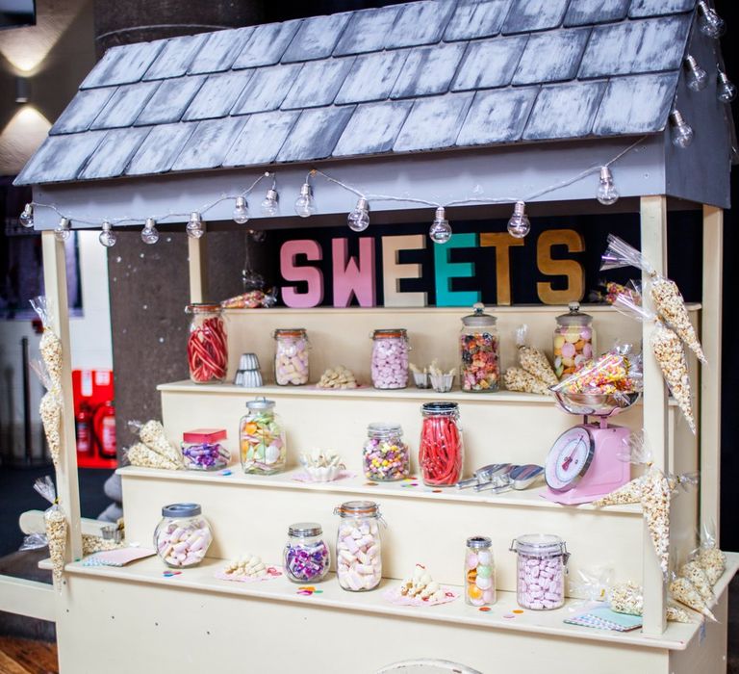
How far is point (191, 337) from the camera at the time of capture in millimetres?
3678

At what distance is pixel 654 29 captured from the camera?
8.25 ft

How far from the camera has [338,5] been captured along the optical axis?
4441mm

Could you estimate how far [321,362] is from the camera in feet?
11.8

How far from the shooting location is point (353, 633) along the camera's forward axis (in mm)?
2975

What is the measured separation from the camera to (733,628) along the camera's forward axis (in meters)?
3.79

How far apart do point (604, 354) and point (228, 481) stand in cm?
130

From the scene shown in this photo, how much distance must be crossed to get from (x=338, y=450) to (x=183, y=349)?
53.9 inches

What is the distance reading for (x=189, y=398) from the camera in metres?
3.63

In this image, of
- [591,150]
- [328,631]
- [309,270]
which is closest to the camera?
[591,150]

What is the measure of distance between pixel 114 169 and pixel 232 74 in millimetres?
479

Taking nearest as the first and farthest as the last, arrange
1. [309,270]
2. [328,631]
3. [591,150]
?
[591,150], [328,631], [309,270]

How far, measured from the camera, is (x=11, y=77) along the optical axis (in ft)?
21.4

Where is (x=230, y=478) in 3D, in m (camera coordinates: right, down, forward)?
(-0.46, 0.47, 3.36)

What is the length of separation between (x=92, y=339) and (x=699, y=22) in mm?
5132

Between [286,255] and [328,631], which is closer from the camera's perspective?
[328,631]

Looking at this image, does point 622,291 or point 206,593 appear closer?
point 622,291

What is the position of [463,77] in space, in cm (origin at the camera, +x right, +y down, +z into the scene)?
(25, -70, 271)

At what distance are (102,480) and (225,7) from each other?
332cm

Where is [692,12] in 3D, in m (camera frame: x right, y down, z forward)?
(0.80, -0.80, 2.50)

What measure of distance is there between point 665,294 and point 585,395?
40 cm

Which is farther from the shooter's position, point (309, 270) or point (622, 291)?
point (309, 270)

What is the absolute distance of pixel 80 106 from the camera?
3.48m
